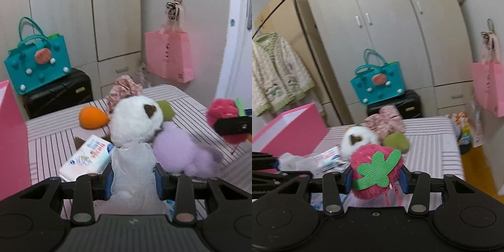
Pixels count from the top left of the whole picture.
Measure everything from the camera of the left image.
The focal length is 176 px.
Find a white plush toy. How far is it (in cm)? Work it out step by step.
Position in the image: (137, 122)
Endpoints: (108, 125), (163, 114)
Size in pixels = √((163 − 108)² + (125 − 114)²) = 56 px
Physical size ≈ 8.1 cm
Distance = focal length × physical size / size in pixels = 176 × 8.1 / 56 = 25.5 cm
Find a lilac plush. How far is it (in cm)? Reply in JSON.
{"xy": [180, 152], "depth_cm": 22.0}
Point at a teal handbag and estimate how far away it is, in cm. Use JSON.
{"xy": [37, 61], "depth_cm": 64.0}
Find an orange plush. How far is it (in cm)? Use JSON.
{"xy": [93, 117], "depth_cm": 29.4}
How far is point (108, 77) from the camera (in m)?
1.156
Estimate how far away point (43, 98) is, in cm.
72.2
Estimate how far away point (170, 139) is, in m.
0.236
